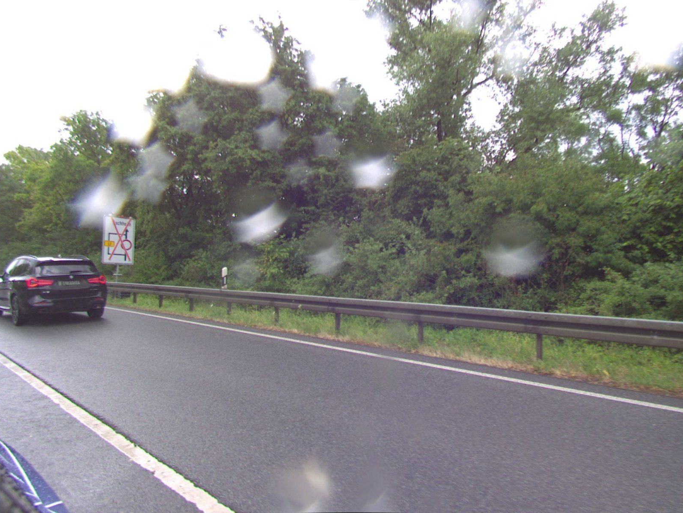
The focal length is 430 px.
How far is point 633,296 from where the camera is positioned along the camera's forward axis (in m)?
7.02

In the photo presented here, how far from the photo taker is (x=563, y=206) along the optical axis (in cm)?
877

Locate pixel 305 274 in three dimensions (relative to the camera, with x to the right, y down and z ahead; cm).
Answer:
(-121, 58, 1430)

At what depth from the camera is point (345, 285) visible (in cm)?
1122

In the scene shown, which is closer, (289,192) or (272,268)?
(272,268)

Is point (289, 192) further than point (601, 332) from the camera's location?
Yes

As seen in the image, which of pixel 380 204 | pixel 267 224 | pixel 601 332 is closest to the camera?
pixel 601 332

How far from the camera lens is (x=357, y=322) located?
9.65m

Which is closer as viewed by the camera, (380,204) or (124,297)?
(124,297)

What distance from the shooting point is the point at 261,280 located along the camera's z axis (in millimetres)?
14022

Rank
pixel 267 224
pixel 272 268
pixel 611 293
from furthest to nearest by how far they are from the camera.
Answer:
1. pixel 267 224
2. pixel 272 268
3. pixel 611 293

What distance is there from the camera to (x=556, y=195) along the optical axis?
811 centimetres

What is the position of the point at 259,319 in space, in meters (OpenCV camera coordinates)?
(-2.03, 1.54, 10.72)

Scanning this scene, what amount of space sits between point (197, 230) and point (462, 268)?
52.8 feet

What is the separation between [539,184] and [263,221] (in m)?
10.2

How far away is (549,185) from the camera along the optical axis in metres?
8.91

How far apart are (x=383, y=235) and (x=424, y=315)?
181 inches

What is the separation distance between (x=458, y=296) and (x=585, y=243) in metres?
2.61

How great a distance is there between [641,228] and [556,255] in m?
1.58

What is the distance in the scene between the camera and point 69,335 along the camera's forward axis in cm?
890

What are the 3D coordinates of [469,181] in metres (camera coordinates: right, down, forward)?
(3.35, -1.88, 10.97)

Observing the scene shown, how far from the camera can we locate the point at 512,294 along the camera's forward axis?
8655 mm

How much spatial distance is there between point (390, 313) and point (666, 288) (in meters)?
4.58
